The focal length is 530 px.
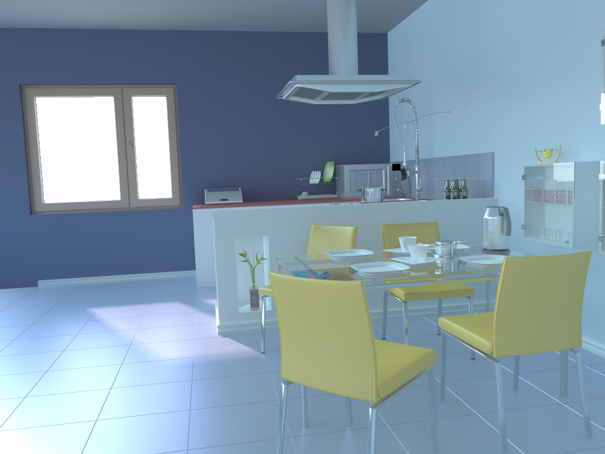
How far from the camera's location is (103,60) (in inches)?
206

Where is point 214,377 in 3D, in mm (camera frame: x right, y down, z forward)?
(-445, 762, 2704)

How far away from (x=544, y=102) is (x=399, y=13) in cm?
233

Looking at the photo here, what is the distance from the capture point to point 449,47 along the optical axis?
14.2ft

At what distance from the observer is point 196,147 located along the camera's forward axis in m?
5.47

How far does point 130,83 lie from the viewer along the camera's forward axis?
5304 mm

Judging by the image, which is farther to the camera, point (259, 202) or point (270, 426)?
point (259, 202)

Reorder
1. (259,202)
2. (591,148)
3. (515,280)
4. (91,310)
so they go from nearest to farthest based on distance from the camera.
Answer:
1. (515,280)
2. (591,148)
3. (91,310)
4. (259,202)

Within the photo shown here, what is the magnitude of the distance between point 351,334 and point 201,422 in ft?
3.25

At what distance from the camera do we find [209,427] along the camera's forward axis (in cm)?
215

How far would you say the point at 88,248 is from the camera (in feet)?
17.6

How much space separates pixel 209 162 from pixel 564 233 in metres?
3.64

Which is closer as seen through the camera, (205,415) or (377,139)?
(205,415)

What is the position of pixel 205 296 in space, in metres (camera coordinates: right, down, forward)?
(-0.84, 0.60, 4.61)

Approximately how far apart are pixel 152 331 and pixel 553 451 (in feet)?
8.36

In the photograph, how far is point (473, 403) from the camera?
7.52 ft

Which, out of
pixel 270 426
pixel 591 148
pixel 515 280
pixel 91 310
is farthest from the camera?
pixel 91 310

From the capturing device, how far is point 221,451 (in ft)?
6.45

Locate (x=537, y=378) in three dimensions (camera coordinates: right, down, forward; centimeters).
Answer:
(112, 72, 253)

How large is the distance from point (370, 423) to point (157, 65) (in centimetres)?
467

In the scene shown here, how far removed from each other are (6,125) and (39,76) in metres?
0.57

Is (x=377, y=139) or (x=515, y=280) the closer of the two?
(x=515, y=280)

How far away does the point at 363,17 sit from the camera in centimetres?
512
